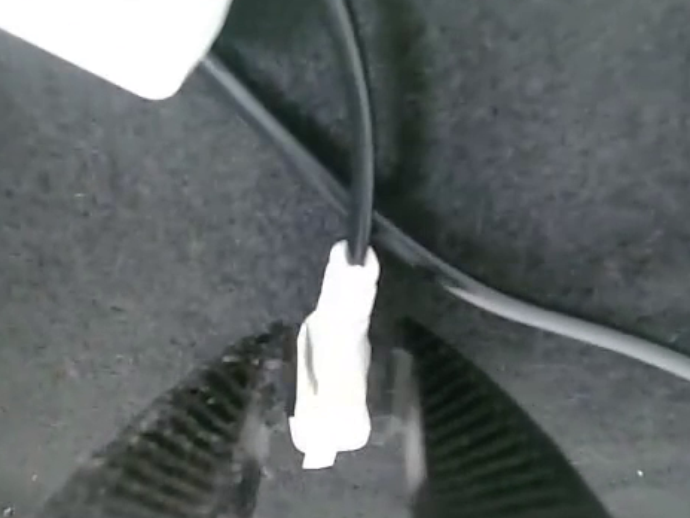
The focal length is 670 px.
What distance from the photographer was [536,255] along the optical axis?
0.11m

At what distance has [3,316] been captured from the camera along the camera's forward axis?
0.15 meters

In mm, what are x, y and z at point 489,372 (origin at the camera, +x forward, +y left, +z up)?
(133, -29, -23)

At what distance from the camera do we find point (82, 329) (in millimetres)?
145

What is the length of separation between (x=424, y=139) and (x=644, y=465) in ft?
0.31

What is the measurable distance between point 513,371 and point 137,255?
7.6 centimetres

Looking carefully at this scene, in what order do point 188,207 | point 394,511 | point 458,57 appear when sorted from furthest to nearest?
point 394,511 > point 188,207 > point 458,57

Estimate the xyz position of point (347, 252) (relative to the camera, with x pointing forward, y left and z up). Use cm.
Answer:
(11.1, 0.0, 0.1)

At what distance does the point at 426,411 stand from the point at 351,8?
2.36 inches

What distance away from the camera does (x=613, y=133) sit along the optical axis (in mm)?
93

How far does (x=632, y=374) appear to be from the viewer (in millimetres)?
126

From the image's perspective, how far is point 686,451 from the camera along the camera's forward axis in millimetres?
140

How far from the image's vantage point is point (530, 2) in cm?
8.3

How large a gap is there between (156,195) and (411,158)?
4.5 centimetres

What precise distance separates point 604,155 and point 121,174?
77mm

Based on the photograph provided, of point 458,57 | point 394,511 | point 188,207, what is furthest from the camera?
point 394,511

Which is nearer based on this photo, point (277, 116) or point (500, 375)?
point (277, 116)

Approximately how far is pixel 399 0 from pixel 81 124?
2.15 inches

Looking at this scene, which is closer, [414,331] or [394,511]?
[414,331]

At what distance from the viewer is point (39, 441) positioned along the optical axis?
0.595 ft

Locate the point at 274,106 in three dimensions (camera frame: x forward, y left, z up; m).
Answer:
(0.100, 0.010, 0.023)

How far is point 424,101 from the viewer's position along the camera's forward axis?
95 mm
